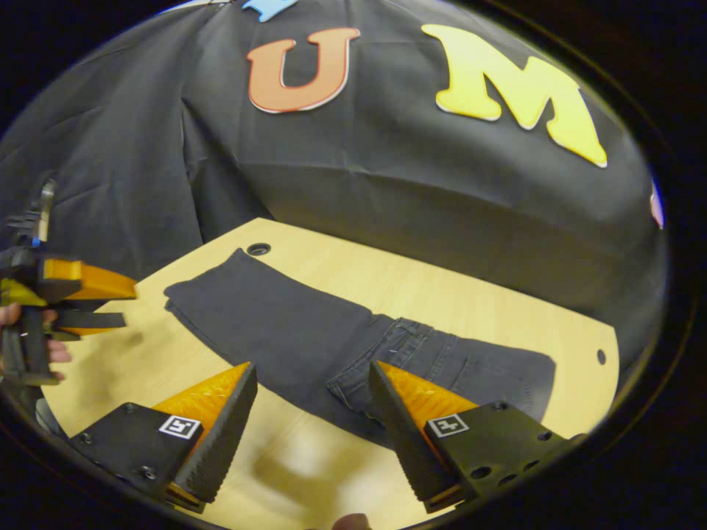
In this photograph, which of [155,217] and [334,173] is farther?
[155,217]

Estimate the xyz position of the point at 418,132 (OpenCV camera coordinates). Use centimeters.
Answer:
(13.0, -26.9, 35.7)

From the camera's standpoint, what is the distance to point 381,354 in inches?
10.02

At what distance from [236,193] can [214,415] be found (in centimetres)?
71.7

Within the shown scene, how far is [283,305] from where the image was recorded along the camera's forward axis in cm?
34.1

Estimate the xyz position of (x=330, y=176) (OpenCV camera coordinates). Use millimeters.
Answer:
(-44, -220, 483)

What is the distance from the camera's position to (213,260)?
1.482 ft

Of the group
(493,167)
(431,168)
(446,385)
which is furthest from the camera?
(431,168)

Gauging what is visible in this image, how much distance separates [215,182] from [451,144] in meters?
0.680

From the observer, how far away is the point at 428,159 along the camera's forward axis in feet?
1.241

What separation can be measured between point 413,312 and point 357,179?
0.314 metres

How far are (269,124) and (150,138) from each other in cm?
40.1

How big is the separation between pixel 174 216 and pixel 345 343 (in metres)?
0.734

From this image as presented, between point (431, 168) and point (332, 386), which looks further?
point (431, 168)

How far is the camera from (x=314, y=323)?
31.3 cm

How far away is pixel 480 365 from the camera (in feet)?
0.780

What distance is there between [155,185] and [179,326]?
58.6cm

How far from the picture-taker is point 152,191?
1.683 ft

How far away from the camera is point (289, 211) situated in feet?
1.956

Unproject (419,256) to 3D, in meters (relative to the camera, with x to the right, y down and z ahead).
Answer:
(0.146, -0.021, 0.506)

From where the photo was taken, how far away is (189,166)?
23.05 inches

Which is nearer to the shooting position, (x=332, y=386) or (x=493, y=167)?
(x=332, y=386)

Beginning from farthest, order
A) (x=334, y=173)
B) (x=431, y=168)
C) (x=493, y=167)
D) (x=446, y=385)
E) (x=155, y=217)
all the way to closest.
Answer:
1. (x=155, y=217)
2. (x=334, y=173)
3. (x=431, y=168)
4. (x=493, y=167)
5. (x=446, y=385)
